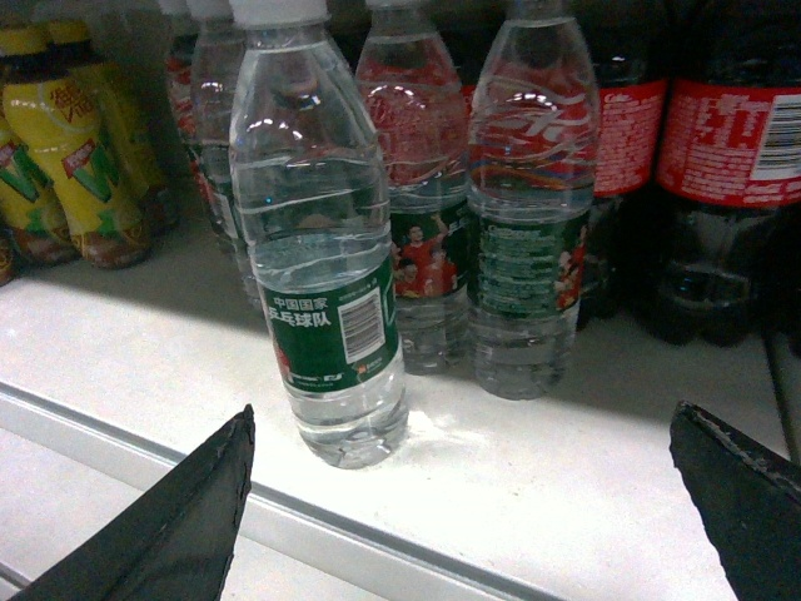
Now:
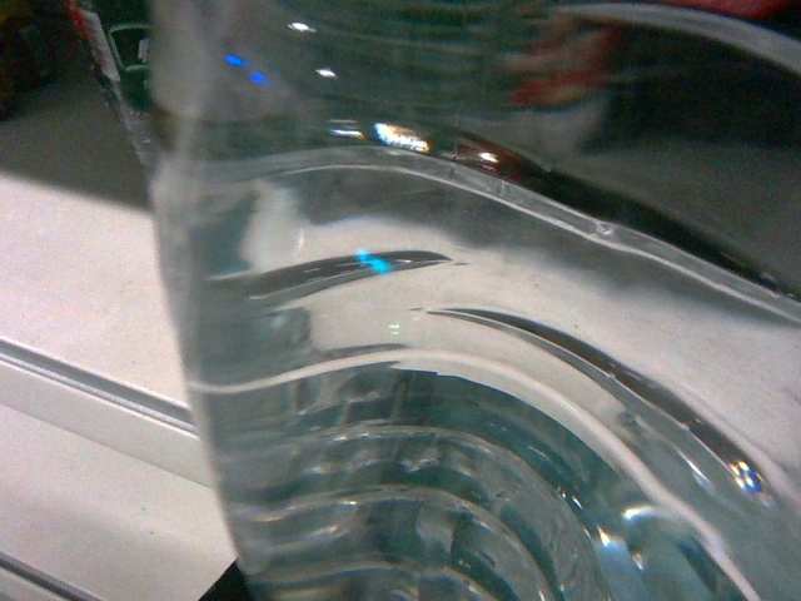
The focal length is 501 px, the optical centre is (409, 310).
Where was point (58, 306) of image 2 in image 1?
[186, 409]
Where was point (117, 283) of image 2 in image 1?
[229, 389]
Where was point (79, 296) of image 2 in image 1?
[202, 400]
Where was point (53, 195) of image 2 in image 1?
[178, 319]
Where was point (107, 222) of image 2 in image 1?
[219, 339]
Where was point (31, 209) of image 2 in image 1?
[163, 332]
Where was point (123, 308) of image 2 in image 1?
[235, 409]
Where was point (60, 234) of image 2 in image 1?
[185, 351]
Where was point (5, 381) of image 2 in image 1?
[149, 471]
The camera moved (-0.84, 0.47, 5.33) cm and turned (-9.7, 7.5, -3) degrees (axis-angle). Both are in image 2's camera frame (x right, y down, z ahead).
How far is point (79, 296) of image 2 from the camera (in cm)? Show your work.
In image 1: (202, 400)
Lens distortion: small
Without the rotation = (202, 400) rotated by (9.7, -7.5, 3) degrees = (122, 304)
Parallax in x = 122 - 79 = 43 px
Pixels from centre = 122 - 409 = -287 px
Depth = (focal length * move right - pixels from centre * move ahead) / parallax = (501 * (-0.84) - (-287) * 5.33) / 43 = (-420.84 - (-1529.71)) / 43 = 1108.87 / 43 = 25.8 cm
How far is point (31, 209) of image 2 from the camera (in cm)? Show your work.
In image 1: (163, 332)
Lens distortion: small
Without the rotation = (163, 332) rotated by (9.7, -7.5, 3) degrees = (74, 229)
Parallax in x = 74 - 31 = 43 px
Pixels from centre = 74 - 409 = -335 px
Depth = (focal length * move right - pixels from centre * move ahead) / parallax = (501 * (-0.84) - (-335) * 5.33) / 43 = (-420.84 - (-1785.55)) / 43 = 1364.71 / 43 = 31.7 cm
